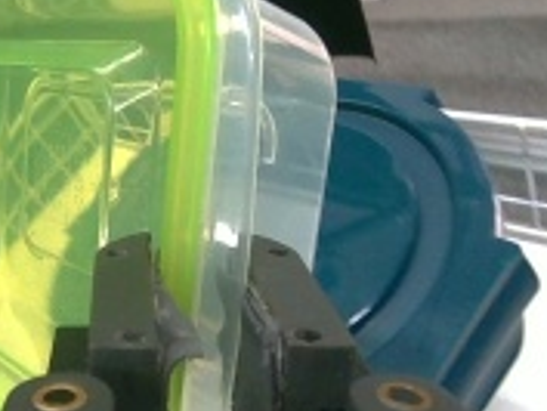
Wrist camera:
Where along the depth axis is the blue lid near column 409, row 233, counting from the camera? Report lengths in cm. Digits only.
20.6
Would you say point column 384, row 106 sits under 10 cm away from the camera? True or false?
False
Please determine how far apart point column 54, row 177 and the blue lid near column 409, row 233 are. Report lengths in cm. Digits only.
10.4
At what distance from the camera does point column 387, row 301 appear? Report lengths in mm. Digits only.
195
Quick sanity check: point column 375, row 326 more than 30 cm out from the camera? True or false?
False
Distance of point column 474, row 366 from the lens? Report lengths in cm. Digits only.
18.4
